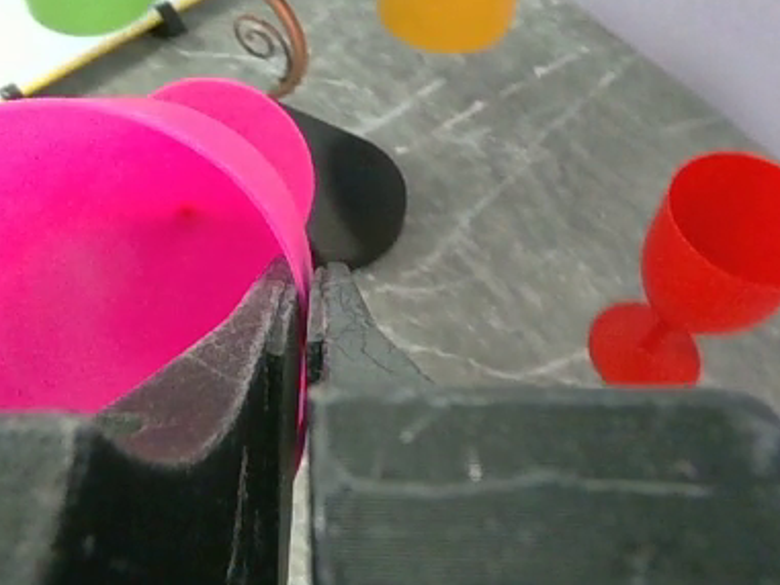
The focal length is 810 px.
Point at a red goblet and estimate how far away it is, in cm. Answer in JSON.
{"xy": [744, 236], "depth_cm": 44.9}
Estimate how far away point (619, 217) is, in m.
0.606
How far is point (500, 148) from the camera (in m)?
0.643
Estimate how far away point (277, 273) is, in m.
0.135
